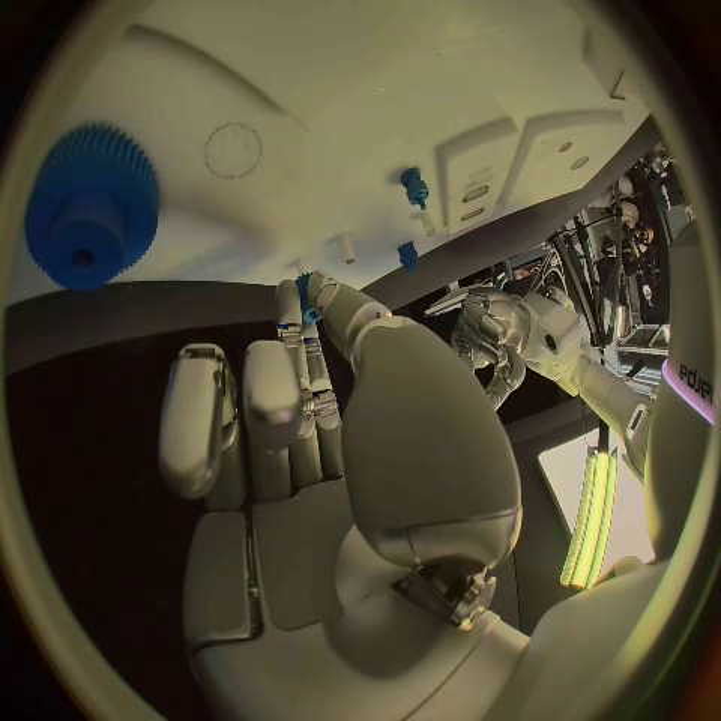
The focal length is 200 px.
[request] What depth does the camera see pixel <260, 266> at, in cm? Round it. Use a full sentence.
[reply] From where the picture was taken, pixel <260, 266> is about 14 cm away.
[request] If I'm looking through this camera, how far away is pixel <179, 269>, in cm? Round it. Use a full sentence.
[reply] Relative to the camera, pixel <179, 269> sits at a depth of 10 cm.
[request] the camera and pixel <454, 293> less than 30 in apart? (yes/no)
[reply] no
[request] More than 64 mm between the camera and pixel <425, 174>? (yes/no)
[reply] yes
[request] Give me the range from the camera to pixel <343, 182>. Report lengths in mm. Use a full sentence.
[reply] The camera is separated from pixel <343, 182> by 98 mm.
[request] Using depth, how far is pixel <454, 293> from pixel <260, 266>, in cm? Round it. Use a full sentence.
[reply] The straight-line distance between pixel <454, 293> and pixel <260, 266> is 165 cm.
